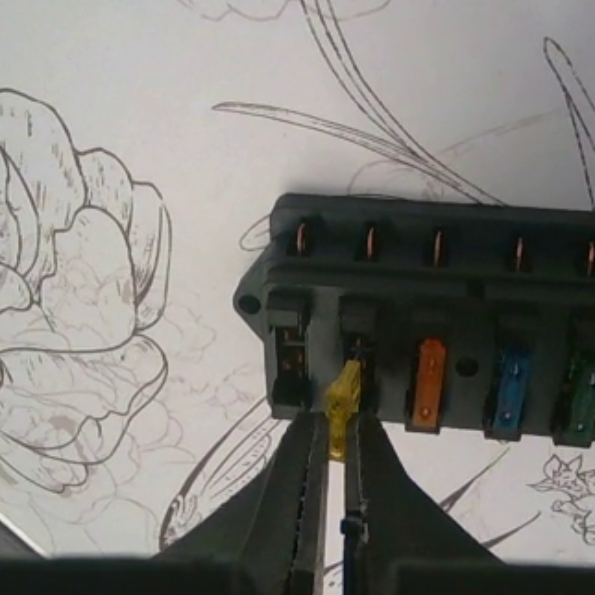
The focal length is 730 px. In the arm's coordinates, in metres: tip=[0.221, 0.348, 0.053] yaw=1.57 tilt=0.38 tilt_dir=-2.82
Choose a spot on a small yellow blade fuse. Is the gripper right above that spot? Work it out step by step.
Small yellow blade fuse: at (344, 394)
Spot straight below the gripper: (326, 391)
Error right in the image ≈ 0.006 m
Error up in the image ≈ 0.010 m
Image right, in the arm's axes = (cos(yaw), sin(yaw)) = (cos(1.57), sin(1.57)) = (0.001, 1.000)
Image up, in the arm's axes = (-sin(yaw), cos(yaw)) = (-1.000, 0.001)
Move = error right · image right + error up · image up = 0.006 · (0.001, 1.000) + 0.010 · (-1.000, 0.001) = (-0.010, 0.006) m
New position = tip + move = (0.221, 0.348) + (-0.010, 0.006) = (0.211, 0.354) m
Length of the move = √((-0.010)² + 0.006²) = 0.012 m
Lined up (within 0.02 m)? 0.012 < 0.02, so yes
